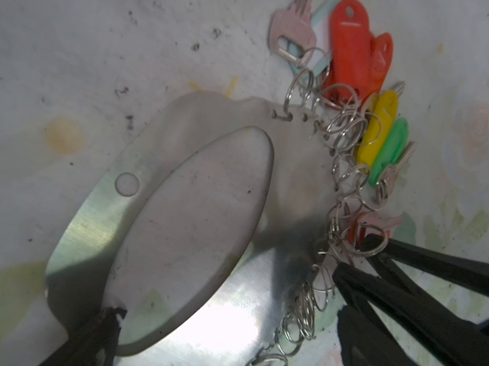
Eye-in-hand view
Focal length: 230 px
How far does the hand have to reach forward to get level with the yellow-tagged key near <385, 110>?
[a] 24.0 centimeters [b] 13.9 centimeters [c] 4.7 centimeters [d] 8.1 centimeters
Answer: d
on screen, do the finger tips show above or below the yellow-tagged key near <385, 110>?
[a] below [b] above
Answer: a
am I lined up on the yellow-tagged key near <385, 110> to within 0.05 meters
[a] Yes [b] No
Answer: b
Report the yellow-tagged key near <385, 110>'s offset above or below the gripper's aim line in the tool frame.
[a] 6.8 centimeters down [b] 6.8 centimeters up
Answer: b
